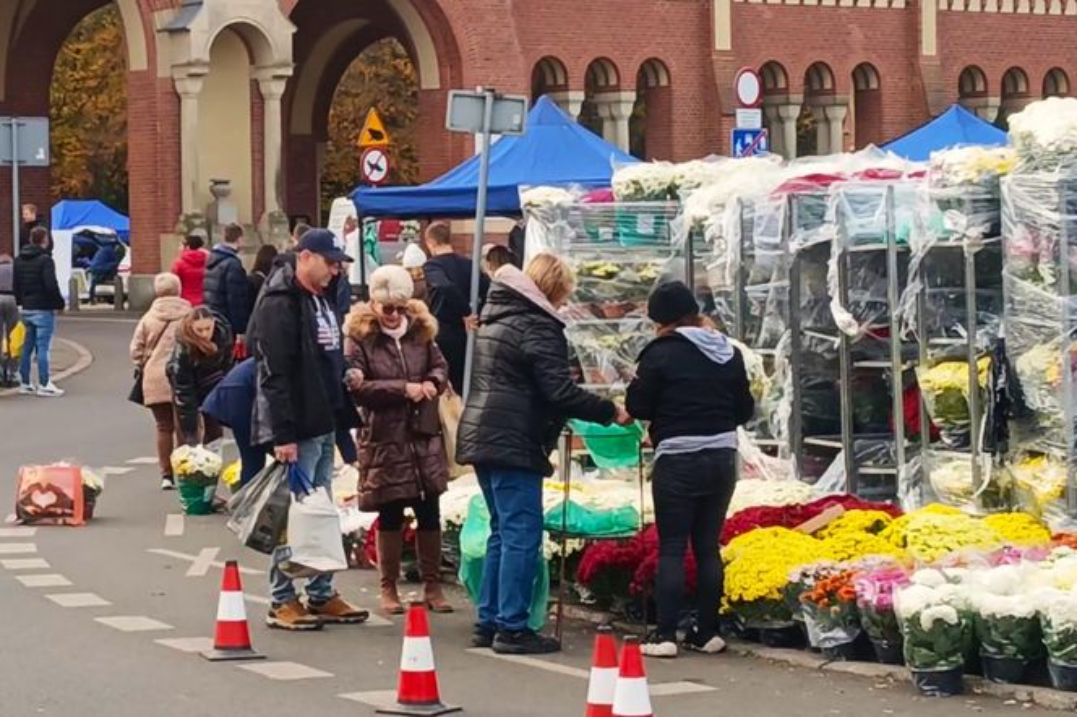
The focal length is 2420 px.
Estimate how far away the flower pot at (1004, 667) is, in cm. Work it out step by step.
Edges: (981, 667), (1029, 671)
True size ≈ 20.0 cm
Size in pixels = √((1029 - 981)² + (671 - 667)²) = 48 px
Depth = focal length · true size / size in pixels = 2420 · 20.0 / 48 = 1008.3 cm
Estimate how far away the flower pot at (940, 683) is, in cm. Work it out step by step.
Edges: (913, 684), (964, 680)
True size ≈ 21.5 cm
Size in pixels = √((964 - 913)² + (684 - 680)²) = 51 px
Depth = focal length · true size / size in pixels = 2420 · 21.5 / 51 = 1020.2 cm
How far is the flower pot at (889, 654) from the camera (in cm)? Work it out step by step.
Edges: (873, 651), (903, 651)
True size ≈ 13.1 cm
Size in pixels = 903 - 873 = 30 px
Depth = focal length · true size / size in pixels = 2420 · 13.1 / 30 = 1056.7 cm
